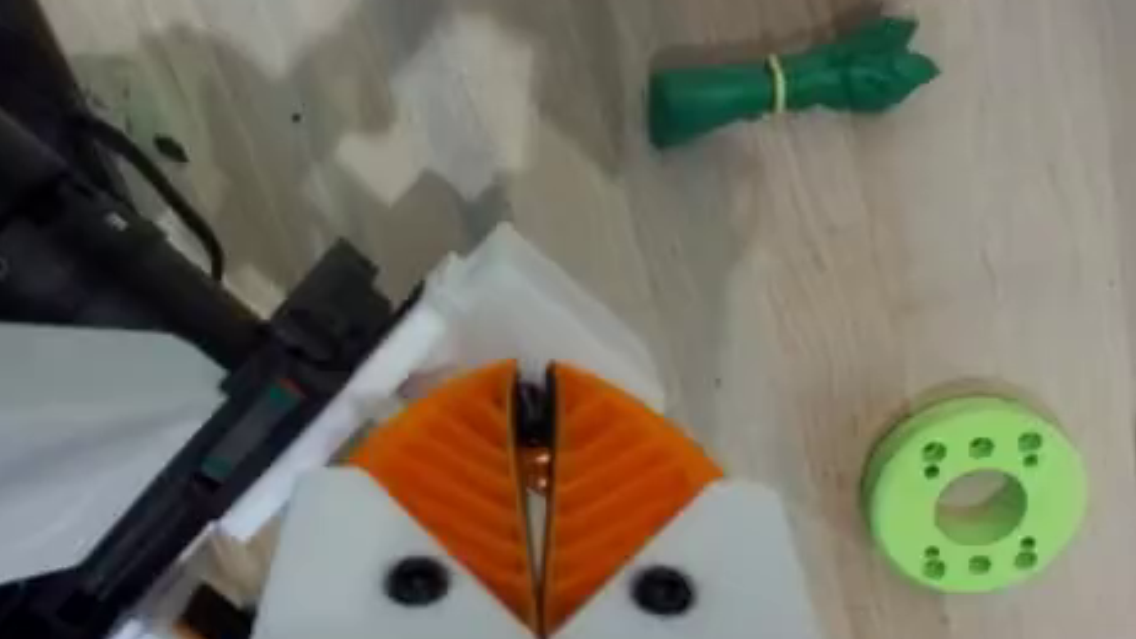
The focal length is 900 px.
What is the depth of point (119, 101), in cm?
35.8
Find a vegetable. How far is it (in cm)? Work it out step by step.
Pixel: (790, 84)
Edges: (647, 118), (920, 54)
Apparent span = √((920 - 647)² + (118 - 54)²) = 280 px
Real span ≈ 9.6 cm
Depth = focal length × real span / apparent span = 900 × 9.6 / 280 = 30.9 cm
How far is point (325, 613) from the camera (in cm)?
11.9
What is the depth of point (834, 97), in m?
0.327
